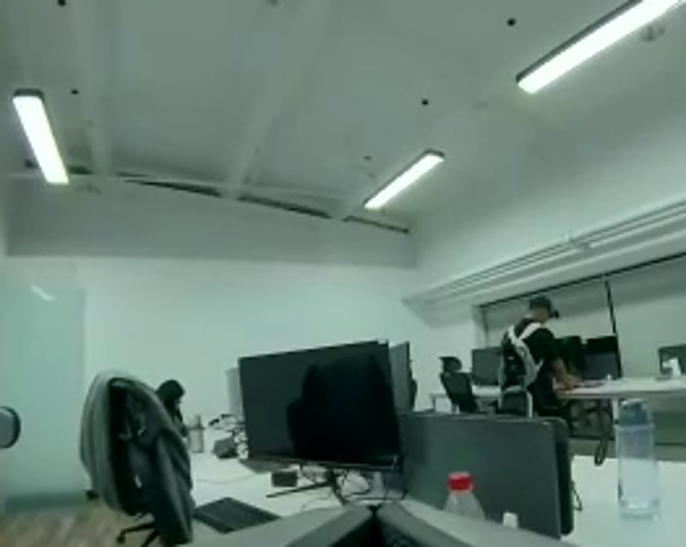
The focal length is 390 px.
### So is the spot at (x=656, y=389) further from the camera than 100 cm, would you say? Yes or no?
Yes.

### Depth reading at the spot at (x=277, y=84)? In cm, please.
~303 cm.

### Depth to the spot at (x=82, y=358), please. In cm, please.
~359 cm.

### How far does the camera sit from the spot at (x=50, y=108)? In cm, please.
~322 cm.

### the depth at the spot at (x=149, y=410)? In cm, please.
~79 cm.

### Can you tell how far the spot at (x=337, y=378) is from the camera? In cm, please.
~111 cm.

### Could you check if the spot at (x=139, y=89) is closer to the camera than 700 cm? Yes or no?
Yes.

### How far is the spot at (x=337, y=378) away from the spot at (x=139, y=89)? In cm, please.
~331 cm.

